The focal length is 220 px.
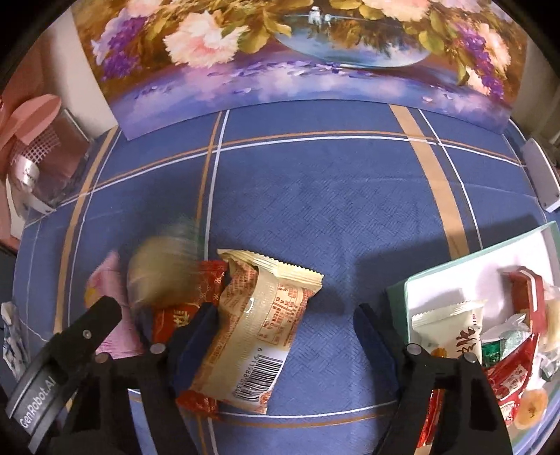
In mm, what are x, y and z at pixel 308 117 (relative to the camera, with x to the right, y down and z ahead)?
(26, -134, 194)

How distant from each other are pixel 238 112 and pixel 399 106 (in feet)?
0.645

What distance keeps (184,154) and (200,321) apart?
18.1 cm

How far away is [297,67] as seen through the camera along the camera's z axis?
0.168 metres

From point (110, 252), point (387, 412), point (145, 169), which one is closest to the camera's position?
point (387, 412)

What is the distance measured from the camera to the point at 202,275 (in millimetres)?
139

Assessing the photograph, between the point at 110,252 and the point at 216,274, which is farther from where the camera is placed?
the point at 110,252

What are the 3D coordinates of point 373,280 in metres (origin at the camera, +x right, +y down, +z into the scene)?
(0.061, 0.023, 0.137)

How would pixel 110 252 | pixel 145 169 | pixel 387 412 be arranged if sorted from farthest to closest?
1. pixel 145 169
2. pixel 110 252
3. pixel 387 412

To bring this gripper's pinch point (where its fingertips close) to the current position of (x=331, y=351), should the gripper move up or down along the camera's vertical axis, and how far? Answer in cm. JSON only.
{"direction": "down", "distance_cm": 3.1}

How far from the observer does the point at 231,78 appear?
0.176 metres

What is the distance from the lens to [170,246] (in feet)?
0.438

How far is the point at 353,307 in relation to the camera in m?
0.132

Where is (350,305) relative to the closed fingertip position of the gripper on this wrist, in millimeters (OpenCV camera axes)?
(43, 3, 4)

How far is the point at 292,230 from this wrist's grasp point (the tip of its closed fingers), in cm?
5.4

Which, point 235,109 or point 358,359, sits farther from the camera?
point 235,109

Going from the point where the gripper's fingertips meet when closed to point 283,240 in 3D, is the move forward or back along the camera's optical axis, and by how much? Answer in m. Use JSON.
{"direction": "forward", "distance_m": 0.023}

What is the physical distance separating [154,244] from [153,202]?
67 millimetres

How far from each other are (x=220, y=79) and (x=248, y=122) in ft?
0.211

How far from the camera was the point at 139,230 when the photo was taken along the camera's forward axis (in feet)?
0.557

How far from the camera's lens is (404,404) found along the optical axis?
0.043m

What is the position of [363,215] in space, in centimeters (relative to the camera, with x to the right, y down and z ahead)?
(6.0, -2.3, 15.3)

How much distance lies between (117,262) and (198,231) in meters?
0.075

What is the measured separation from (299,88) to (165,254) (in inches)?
8.42

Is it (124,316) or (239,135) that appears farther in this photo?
(239,135)

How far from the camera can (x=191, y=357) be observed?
0.249ft

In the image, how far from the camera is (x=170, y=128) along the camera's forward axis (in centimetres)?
21.8
